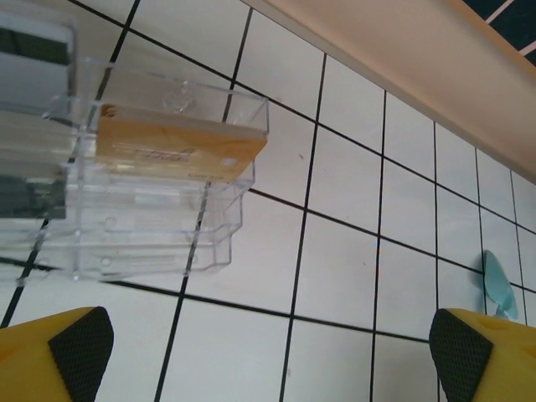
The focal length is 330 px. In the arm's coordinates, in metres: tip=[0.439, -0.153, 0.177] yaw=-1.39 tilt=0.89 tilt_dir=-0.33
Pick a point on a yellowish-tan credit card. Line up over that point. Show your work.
Yellowish-tan credit card: at (172, 146)
Where the gripper would land: (147, 309)
Error right in the picture ≈ -0.011 m (measured in the arm's xy plane; from this camera angle, the point appears right of the landing spot)
Error up in the picture ≈ 0.089 m
Picture right, in the arm's axes = (cos(yaw), sin(yaw)) = (cos(-1.39), sin(-1.39)) = (0.180, -0.984)
Picture up, in the arm's axes = (-sin(yaw), cos(yaw)) = (0.984, 0.180)
Move = error right * picture right + error up * picture up = -0.011 * (0.180, -0.984) + 0.089 * (0.984, 0.180) = (0.086, 0.027) m
New position = tip + move = (0.439, -0.153) + (0.086, 0.027) = (0.525, -0.126) m
Length of the move = sqrt(0.086^2 + 0.027^2) = 0.090 m
Already lined up (within 0.02 m)? 0.090 >= 0.02, so no
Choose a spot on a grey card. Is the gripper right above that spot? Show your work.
Grey card: at (33, 79)
Where the gripper would land: (147, 309)
Error right in the picture ≈ -0.078 m
Error up in the picture ≈ 0.102 m
Picture right, in the arm's axes = (cos(yaw), sin(yaw)) = (cos(-1.39), sin(-1.39)) = (0.180, -0.984)
Picture up, in the arm's axes = (-sin(yaw), cos(yaw)) = (0.984, 0.180)
Move = error right * picture right + error up * picture up = -0.078 * (0.180, -0.984) + 0.102 * (0.984, 0.180) = (0.086, 0.095) m
New position = tip + move = (0.439, -0.153) + (0.086, 0.095) = (0.525, -0.058) m
Length of the move = sqrt(0.086^2 + 0.095^2) = 0.128 m
Lined up (within 0.02 m)? 0.128 >= 0.02, so no
